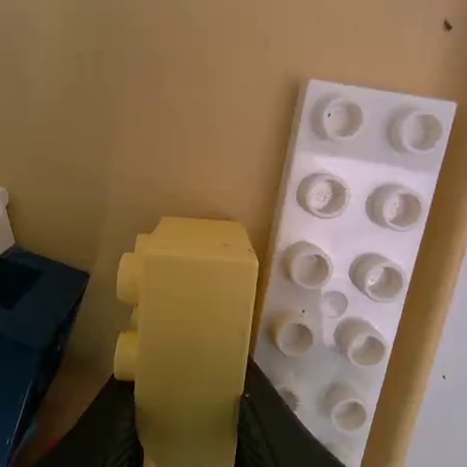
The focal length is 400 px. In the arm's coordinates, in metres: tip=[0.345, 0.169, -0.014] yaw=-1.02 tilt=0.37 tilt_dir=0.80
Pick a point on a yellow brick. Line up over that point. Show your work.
Yellow brick: at (195, 335)
Spot straight below the gripper: (185, 370)
Error right in the image ~ 0.004 m
Error up in the image ~ 0.016 m
Image right, in the arm's axes = (cos(yaw), sin(yaw)) = (cos(-1.02), sin(-1.02)) = (0.523, -0.852)
Image up, in the arm's axes = (-sin(yaw), cos(yaw)) = (0.852, 0.523)
Move = error right * image right + error up * image up = 0.004 * (0.523, -0.852) + 0.016 * (0.852, 0.523) = (0.016, 0.005) m
New position = tip + move = (0.345, 0.169) + (0.016, 0.005) = (0.361, 0.174) m
Distance to move = sqrt(0.016**2 + 0.005**2) = 0.017 m
Already lined up (within 0.02 m)? 0.017 < 0.02, so yes
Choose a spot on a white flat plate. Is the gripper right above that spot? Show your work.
White flat plate: at (358, 253)
Spot straight below the gripper: (185, 370)
Error right in the image ~ 0.040 m
Error up in the image ~ 0.028 m
Image right, in the arm's axes = (cos(yaw), sin(yaw)) = (cos(-1.02), sin(-1.02)) = (0.523, -0.852)
Image up, in the arm's axes = (-sin(yaw), cos(yaw)) = (0.852, 0.523)
Move = error right * image right + error up * image up = 0.040 * (0.523, -0.852) + 0.028 * (0.852, 0.523) = (0.045, -0.019) m
New position = tip + move = (0.345, 0.169) + (0.045, -0.019) = (0.390, 0.150) m
Distance to move = sqrt(0.045**2 + (-0.019)**2) = 0.049 m
Lined up (within 0.02 m)? 0.049 >= 0.02, so no
